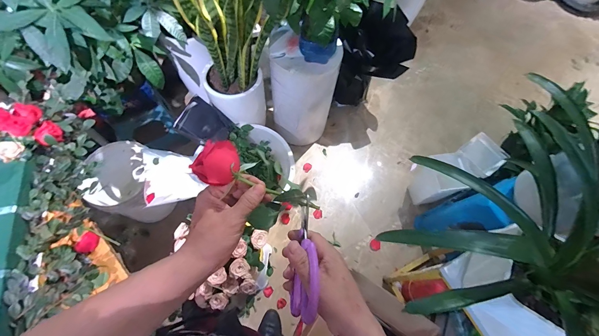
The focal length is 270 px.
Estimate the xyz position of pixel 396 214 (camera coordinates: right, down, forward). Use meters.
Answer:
(0.487, 0.231, 1.363)

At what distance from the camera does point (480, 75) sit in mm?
1628

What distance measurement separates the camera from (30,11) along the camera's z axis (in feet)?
2.522

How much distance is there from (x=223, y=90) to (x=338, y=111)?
718 mm

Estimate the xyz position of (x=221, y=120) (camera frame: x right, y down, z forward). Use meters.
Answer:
(-0.331, -0.201, 1.157)

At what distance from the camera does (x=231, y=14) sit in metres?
0.781

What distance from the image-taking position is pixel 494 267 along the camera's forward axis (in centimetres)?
64.6

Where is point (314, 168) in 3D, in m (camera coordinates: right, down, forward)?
(0.081, 0.003, 1.487)

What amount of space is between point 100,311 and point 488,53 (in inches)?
84.93

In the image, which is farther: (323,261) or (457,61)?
(457,61)

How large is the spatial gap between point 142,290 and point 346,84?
1372mm

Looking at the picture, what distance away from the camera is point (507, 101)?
1.513m

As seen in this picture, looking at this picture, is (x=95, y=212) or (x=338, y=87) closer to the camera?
(x=95, y=212)

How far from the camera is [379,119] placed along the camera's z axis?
1.607 metres

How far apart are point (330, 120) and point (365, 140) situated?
233mm

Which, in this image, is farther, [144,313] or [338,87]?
[338,87]

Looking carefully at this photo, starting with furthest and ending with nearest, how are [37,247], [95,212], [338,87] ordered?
[338,87], [95,212], [37,247]

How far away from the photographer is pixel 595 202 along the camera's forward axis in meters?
0.470

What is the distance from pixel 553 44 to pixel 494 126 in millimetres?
885

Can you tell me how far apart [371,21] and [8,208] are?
148.9 cm

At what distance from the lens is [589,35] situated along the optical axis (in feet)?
5.783

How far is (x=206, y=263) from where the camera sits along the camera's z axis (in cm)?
30.9

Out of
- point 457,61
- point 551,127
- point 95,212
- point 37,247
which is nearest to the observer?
point 551,127
